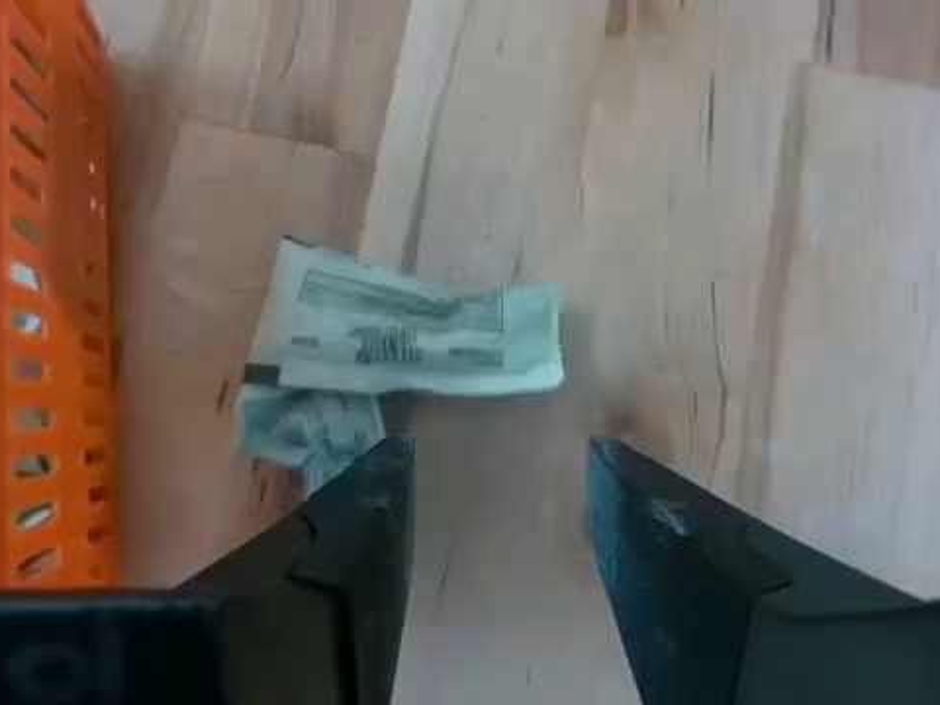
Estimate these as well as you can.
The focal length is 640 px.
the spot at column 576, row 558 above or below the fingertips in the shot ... below
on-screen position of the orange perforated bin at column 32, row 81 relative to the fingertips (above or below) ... above
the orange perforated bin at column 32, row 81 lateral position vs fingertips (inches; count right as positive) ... -3.0
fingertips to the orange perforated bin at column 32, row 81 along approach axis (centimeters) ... 1.2
